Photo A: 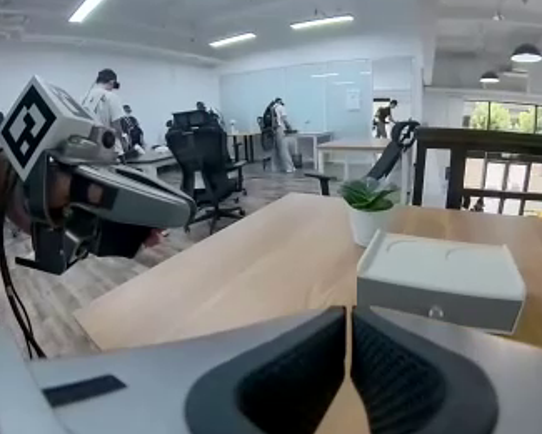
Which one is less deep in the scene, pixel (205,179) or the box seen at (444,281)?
box seen at (444,281)
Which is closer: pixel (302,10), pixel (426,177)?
pixel (426,177)
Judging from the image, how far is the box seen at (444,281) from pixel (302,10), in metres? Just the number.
5.46
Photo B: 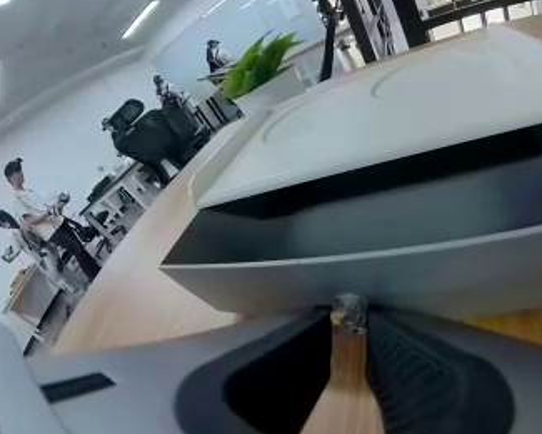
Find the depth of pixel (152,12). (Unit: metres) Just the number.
4.24
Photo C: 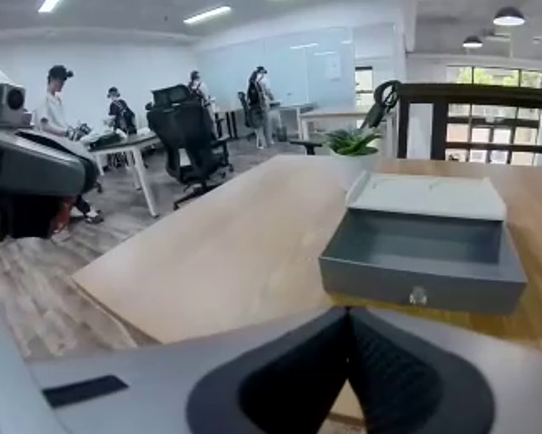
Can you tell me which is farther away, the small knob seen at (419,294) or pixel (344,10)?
pixel (344,10)
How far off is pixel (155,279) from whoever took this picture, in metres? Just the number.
0.42
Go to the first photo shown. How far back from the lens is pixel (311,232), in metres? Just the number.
0.68
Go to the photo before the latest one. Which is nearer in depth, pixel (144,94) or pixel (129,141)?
pixel (129,141)
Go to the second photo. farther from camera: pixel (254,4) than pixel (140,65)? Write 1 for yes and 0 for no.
0
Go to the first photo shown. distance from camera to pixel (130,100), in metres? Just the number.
4.90
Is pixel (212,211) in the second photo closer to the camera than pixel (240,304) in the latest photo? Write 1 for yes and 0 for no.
1
